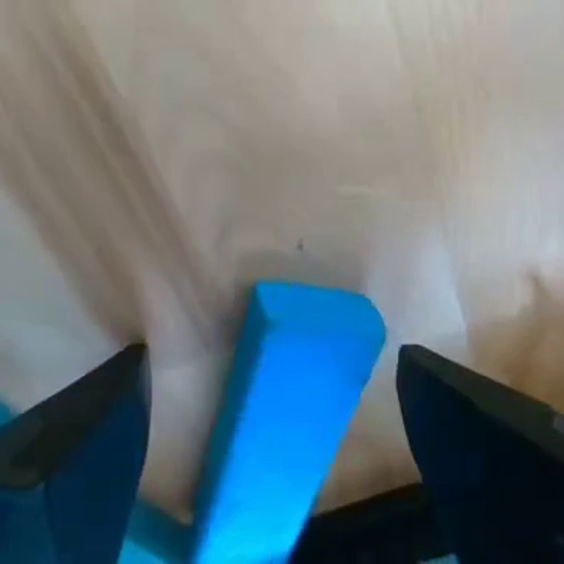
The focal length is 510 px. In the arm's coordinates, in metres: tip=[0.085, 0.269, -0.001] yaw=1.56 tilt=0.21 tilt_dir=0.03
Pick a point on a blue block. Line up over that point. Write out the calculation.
Blue block: pixel (293, 390)
Spot straight below the gripper: (283, 367)
Error right in the picture ≈ 0.001 m
Error up in the picture ≈ 0.003 m
Picture right, in the arm's axes = (cos(yaw), sin(yaw)) = (cos(1.56), sin(1.56)) = (0.011, 1.000)
Picture up, in the arm's axes = (-sin(yaw), cos(yaw)) = (-1.000, 0.011)
Move = error right × picture right + error up × picture up = 0.001 × (0.011, 1.000) + 0.003 × (-1.000, 0.011) = (-0.003, 0.001) m
Goal = tip + move = (0.085, 0.269) + (-0.003, 0.001) = (0.082, 0.270) m
Length of the move = √((-0.003)² + 0.001²) = 0.003 m
Lined up before moving (within 0.02 m)? 0.003 < 0.02, so yes
